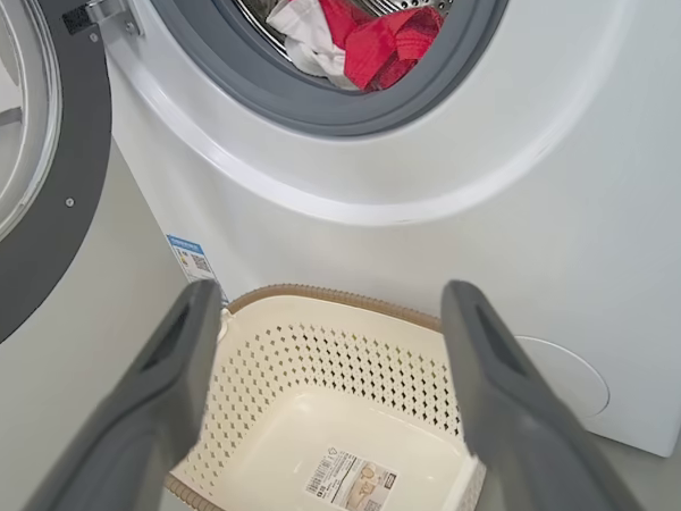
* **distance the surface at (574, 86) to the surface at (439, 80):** 88 mm
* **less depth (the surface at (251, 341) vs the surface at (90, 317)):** the surface at (251, 341)
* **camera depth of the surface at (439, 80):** 379 mm
